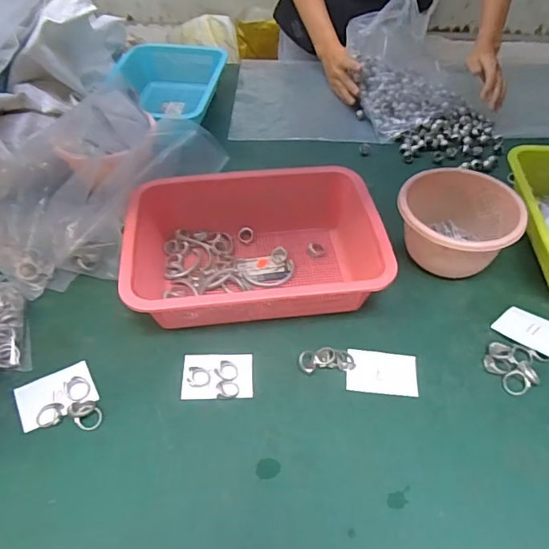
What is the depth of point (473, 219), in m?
0.59
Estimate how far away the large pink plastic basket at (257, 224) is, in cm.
62.1
